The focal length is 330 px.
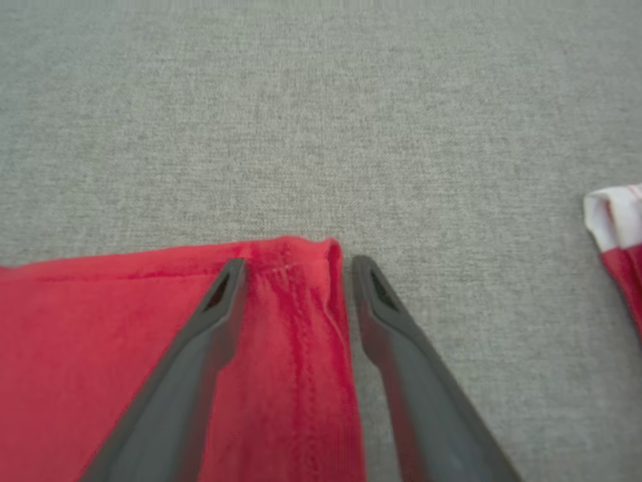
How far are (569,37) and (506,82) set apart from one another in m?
0.053

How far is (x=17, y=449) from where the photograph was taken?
78mm

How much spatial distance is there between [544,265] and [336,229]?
2.70 inches

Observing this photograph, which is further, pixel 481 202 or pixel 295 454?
pixel 481 202

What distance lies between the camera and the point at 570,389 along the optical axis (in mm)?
101

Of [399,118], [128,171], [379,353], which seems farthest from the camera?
[399,118]

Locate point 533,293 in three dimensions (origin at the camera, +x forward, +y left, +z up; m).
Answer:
(0.110, -0.067, -0.017)

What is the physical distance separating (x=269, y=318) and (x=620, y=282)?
0.370ft

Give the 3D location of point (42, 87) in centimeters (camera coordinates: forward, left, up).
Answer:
(11.8, 11.2, 6.2)

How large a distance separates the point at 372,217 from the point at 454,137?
48mm

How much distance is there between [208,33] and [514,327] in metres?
0.162

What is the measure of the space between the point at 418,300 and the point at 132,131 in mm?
115

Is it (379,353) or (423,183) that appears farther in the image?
(423,183)

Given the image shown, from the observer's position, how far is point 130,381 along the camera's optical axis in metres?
0.088

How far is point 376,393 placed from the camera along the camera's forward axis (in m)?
0.098

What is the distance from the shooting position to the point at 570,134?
0.135m

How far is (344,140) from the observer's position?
12.2 centimetres

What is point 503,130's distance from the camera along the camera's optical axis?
13.2 cm

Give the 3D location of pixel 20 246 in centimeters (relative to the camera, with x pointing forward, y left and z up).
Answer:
(9.5, 9.7, -0.2)

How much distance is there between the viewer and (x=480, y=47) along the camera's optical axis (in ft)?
0.488

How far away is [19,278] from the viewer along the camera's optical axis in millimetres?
93

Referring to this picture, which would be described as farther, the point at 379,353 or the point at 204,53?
the point at 204,53

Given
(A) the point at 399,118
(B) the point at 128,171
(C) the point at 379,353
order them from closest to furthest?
(C) the point at 379,353
(B) the point at 128,171
(A) the point at 399,118
